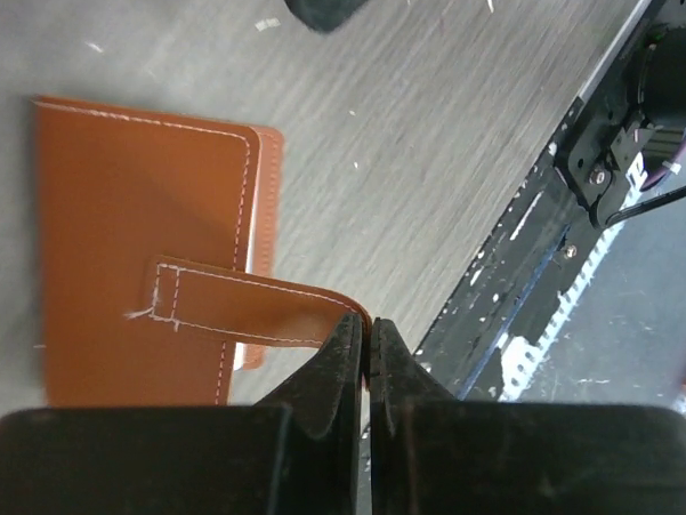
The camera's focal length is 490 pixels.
depth to the surface at (x=336, y=419) ... 69 millimeters
estimated depth of the surface at (x=74, y=65) ... 160 millimeters
more distant of the surface at (x=126, y=303) / the surface at (x=38, y=378) ... the surface at (x=38, y=378)
distance from the surface at (x=126, y=303) to the surface at (x=261, y=29) ... 112 millimeters
foreground pick, the surface at (x=418, y=45) vs the surface at (x=261, y=29) ... the surface at (x=261, y=29)
the surface at (x=305, y=222) depth estimate ... 223 millimeters
the surface at (x=305, y=222) ↔ the surface at (x=38, y=378) distance ... 117 millimeters
